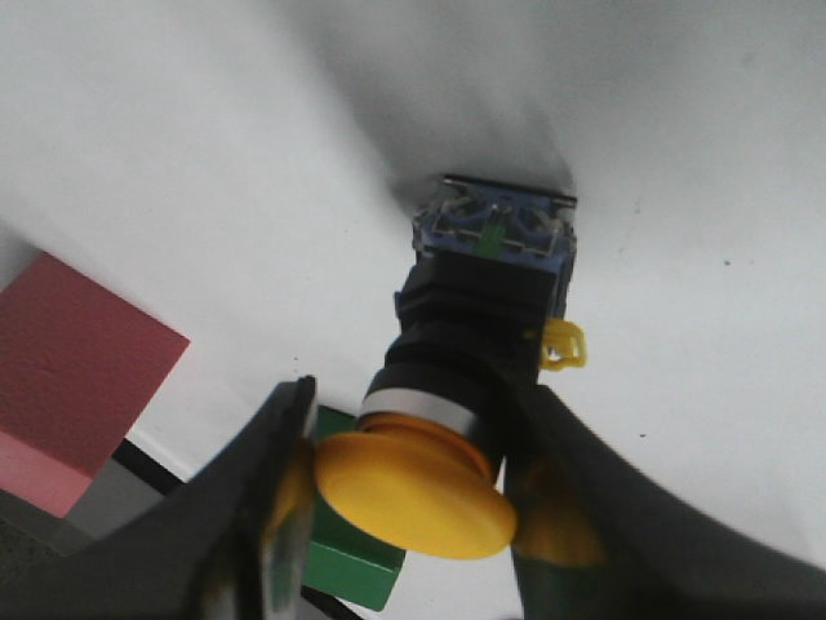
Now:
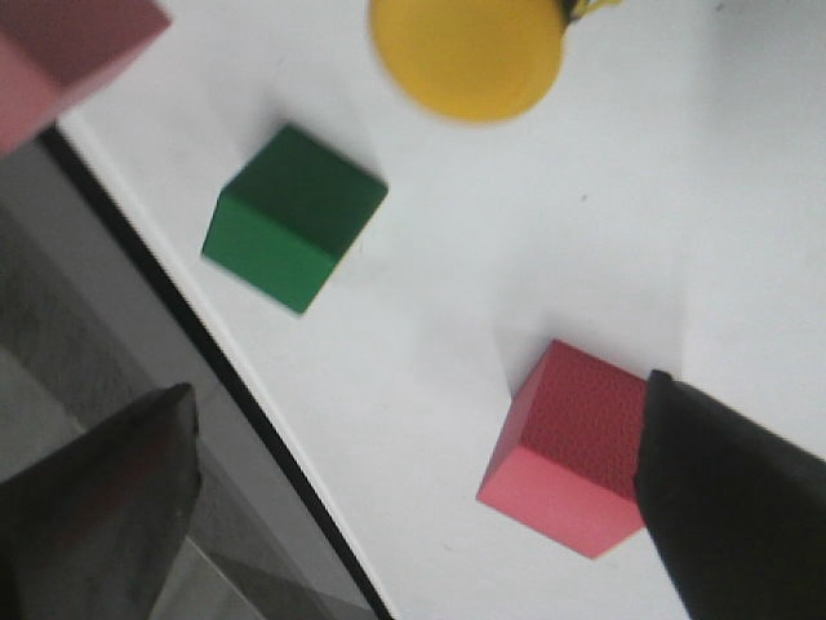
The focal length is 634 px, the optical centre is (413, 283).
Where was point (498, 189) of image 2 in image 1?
hidden
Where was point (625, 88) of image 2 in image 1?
[633, 359]
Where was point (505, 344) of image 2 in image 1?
hidden
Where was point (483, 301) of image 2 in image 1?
hidden
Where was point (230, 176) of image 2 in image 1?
hidden
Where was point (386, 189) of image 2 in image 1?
hidden
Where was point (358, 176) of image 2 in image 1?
hidden
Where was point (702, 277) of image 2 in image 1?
[794, 502]
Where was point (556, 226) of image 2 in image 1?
hidden
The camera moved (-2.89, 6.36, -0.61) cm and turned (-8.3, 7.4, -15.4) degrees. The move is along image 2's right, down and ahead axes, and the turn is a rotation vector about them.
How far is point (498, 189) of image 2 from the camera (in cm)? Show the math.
In image 1: hidden, so can't triangulate
Estimated depth ≈ 23.1 cm
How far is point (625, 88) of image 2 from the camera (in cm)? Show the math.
In image 1: (633, 359)
Lens distortion: small
With the camera's turn undone = (633, 359) rotated by (8.3, -7.4, 15.4) degrees = (529, 309)
Shift in y = 309 − 88 = 221 px
Pixels from centre = 309 − 283 = 26 px
Depth = (focal length × move down − pixels from centre × move ahead) ÷ shift = (634 × 6.36 − 26 × (-0.61)) ÷ 221 = (4032.24 − (-15.86)) ÷ 221 = 4048.1 ÷ 221 = 18.3 cm
